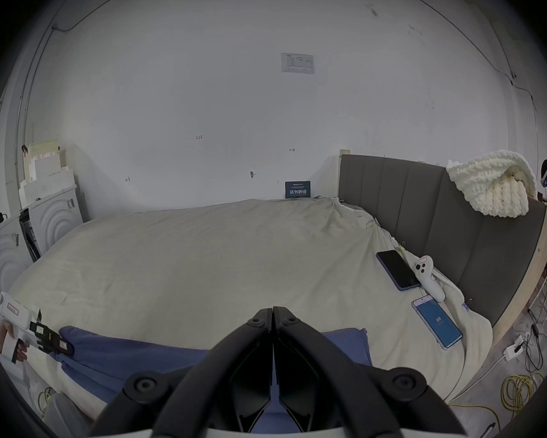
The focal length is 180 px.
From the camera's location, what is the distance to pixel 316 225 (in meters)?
0.74

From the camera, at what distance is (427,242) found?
0.42m

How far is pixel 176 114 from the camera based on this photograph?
3.297 feet

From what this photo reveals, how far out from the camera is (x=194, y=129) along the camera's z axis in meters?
1.06

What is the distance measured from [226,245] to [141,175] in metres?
1.04

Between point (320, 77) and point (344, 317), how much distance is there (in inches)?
53.66

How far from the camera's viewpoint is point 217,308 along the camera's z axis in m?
0.37

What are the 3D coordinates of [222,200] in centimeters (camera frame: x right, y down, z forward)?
(-35.6, -13.0, 123.9)

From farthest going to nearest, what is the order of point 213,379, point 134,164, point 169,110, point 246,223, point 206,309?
point 134,164
point 169,110
point 246,223
point 206,309
point 213,379

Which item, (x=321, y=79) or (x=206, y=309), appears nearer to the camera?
(x=206, y=309)

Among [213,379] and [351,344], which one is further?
[351,344]

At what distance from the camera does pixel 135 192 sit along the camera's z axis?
1.15 metres

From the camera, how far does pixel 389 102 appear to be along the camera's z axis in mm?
1055

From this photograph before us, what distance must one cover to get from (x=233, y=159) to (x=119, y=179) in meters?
0.96

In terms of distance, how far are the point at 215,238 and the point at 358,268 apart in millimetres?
519

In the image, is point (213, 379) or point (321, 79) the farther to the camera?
point (321, 79)

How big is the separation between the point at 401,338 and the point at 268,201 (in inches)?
39.78

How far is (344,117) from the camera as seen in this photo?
109.6 cm

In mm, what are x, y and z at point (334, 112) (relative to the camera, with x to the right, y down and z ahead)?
(418, -736, 1084)

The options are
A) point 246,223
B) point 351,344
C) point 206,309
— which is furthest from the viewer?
point 246,223

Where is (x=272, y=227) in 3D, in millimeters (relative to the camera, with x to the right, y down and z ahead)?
(-3, 34, 754)

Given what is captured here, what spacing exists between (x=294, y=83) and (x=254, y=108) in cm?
32.6

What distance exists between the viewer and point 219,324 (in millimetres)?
327
